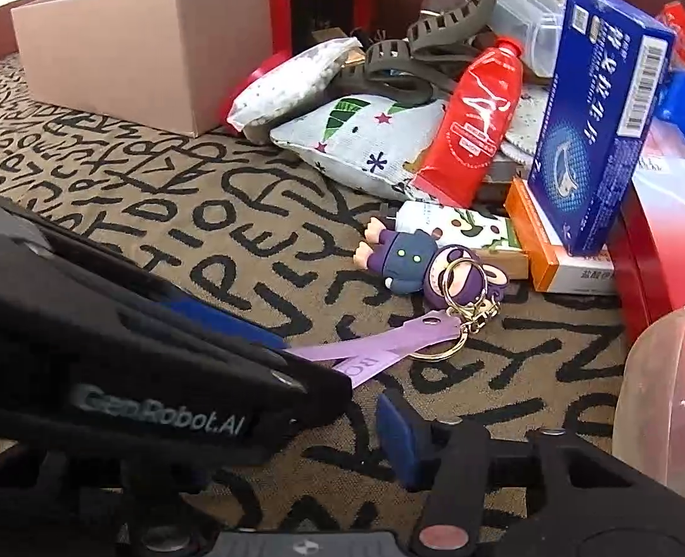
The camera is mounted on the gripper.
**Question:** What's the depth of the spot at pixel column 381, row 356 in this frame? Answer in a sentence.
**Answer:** Seen from the camera, the spot at pixel column 381, row 356 lies at a depth of 7.3 inches.

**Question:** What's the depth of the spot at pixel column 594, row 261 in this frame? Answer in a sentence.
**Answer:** Seen from the camera, the spot at pixel column 594, row 261 lies at a depth of 7.9 inches.

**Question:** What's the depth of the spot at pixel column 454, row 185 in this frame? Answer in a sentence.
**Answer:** Seen from the camera, the spot at pixel column 454, row 185 lies at a depth of 10.0 inches.

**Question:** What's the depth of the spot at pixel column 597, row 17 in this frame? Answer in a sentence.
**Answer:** Seen from the camera, the spot at pixel column 597, row 17 lies at a depth of 5.8 inches.

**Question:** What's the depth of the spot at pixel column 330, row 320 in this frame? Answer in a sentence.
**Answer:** Seen from the camera, the spot at pixel column 330, row 320 lies at a depth of 8.0 inches.

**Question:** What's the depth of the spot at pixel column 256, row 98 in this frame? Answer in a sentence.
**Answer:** Seen from the camera, the spot at pixel column 256, row 98 lies at a depth of 10.4 inches.

